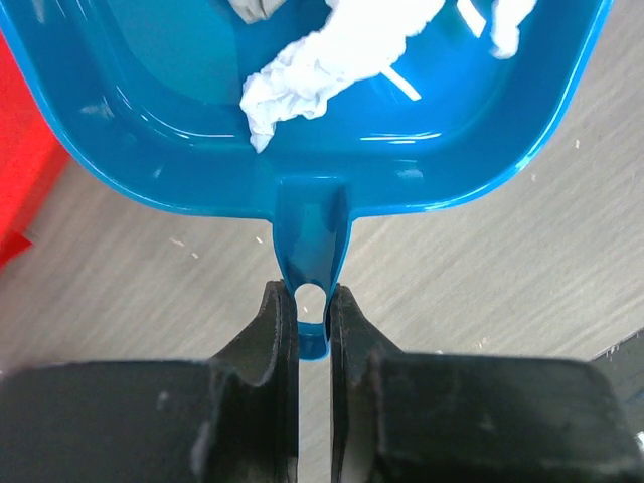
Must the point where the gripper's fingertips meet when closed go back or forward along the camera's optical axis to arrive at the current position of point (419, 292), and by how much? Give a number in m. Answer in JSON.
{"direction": "forward", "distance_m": 0.176}

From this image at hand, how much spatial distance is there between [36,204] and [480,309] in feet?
1.19

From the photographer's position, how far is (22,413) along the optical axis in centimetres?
3.1

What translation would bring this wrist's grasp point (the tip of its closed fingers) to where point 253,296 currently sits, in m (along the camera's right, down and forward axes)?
(-0.056, 0.026, 0.186)

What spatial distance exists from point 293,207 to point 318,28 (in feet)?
0.15

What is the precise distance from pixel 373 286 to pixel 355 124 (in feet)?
0.75

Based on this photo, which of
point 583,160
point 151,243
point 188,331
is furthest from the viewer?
point 188,331

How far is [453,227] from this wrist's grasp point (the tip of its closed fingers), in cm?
18.6

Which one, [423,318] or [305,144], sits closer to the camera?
[305,144]

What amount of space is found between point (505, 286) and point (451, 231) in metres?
0.07

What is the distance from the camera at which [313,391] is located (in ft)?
1.23

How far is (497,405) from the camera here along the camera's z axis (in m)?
0.03

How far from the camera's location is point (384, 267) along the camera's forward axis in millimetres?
318

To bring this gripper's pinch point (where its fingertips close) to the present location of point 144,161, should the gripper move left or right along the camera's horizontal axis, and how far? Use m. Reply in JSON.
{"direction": "left", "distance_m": 0.044}

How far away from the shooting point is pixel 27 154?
0.21 m

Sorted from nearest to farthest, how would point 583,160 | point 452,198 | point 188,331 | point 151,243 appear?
1. point 452,198
2. point 583,160
3. point 151,243
4. point 188,331

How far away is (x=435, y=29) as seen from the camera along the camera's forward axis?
9.7 centimetres

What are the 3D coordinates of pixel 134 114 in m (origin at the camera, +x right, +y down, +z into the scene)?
(-0.051, -0.035, 0.106)

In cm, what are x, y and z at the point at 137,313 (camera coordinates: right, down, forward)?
(-16.5, 6.2, 34.9)

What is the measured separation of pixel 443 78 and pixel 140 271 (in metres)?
0.30

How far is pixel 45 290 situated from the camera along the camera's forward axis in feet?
1.13

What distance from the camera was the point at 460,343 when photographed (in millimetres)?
345

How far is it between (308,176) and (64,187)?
276 mm

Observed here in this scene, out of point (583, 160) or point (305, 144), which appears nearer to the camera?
point (305, 144)

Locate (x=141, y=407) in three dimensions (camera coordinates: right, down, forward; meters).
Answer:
(-0.015, 0.013, 0.032)

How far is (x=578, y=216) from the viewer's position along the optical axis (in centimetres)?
29.2
